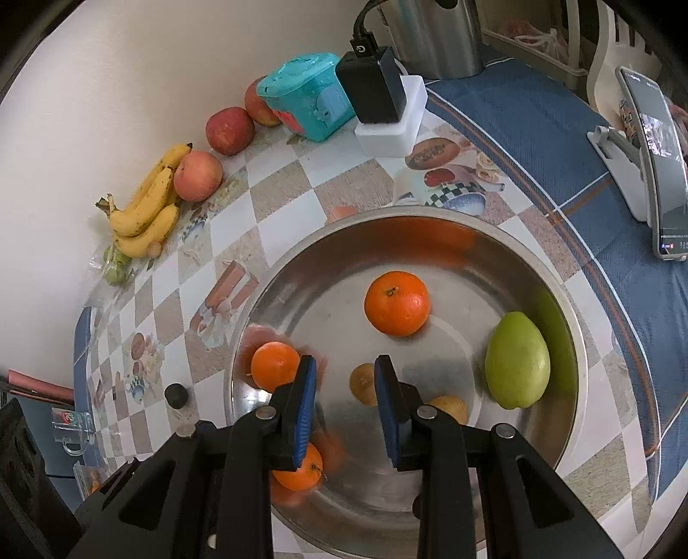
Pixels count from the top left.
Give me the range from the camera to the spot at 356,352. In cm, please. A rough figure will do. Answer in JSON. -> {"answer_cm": 18}
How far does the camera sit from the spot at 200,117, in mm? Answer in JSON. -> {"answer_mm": 313}
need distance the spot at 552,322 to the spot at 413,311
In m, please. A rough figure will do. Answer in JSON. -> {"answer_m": 0.08}
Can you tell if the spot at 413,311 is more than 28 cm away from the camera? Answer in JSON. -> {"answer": false}
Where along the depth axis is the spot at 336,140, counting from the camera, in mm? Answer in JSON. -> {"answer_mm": 251}
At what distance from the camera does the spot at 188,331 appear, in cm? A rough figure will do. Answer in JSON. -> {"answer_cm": 25}
